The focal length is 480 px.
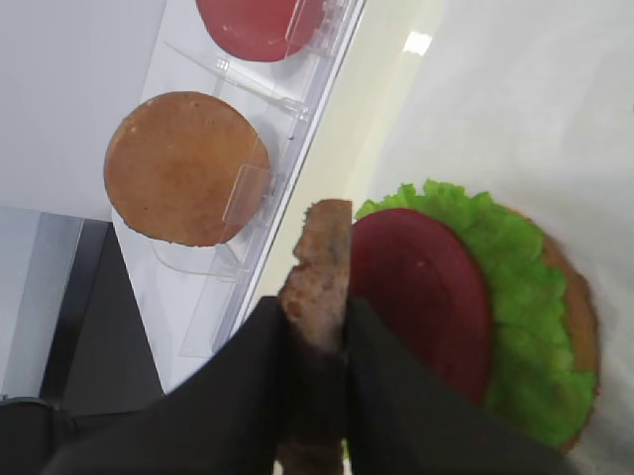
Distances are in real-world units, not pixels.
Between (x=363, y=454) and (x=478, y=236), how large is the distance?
8.8 cm

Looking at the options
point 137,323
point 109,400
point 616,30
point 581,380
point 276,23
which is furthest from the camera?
point 109,400

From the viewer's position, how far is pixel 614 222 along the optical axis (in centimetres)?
14.1

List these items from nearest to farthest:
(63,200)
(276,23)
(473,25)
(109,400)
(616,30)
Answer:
(616,30) → (473,25) → (276,23) → (109,400) → (63,200)

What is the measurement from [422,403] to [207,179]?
23.9 cm

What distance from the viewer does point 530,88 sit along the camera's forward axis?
6.67 inches

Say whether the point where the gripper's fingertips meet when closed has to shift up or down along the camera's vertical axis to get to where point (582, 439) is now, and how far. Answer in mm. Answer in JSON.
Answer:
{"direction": "down", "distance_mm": 37}

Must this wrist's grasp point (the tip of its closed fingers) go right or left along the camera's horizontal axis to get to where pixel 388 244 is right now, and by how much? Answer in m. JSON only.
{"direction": "right", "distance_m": 0.025}

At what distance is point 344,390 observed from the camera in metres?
0.11

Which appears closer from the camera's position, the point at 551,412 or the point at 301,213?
the point at 551,412

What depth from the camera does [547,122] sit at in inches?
6.39

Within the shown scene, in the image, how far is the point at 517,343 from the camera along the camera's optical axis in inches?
5.40

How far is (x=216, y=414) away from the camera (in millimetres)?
67

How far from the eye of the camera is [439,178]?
0.20 m

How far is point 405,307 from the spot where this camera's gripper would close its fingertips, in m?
0.05

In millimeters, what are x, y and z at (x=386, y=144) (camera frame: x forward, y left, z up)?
(226, -31, 36)

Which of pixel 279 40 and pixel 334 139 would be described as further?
pixel 279 40

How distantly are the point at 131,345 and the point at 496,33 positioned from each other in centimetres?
49.2

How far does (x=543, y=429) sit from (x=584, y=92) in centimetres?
10.2

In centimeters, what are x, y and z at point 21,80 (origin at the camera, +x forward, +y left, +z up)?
(59.2, 36.3, 17.3)

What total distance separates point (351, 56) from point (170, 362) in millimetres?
316

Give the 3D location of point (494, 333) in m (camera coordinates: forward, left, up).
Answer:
(0.144, -0.052, -0.033)

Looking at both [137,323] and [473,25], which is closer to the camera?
[473,25]

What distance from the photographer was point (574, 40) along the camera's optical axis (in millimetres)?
159

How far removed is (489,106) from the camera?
0.18 m

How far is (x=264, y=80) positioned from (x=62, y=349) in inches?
27.09

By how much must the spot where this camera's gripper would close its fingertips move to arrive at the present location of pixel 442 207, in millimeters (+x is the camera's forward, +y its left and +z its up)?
(43, -42, 30)
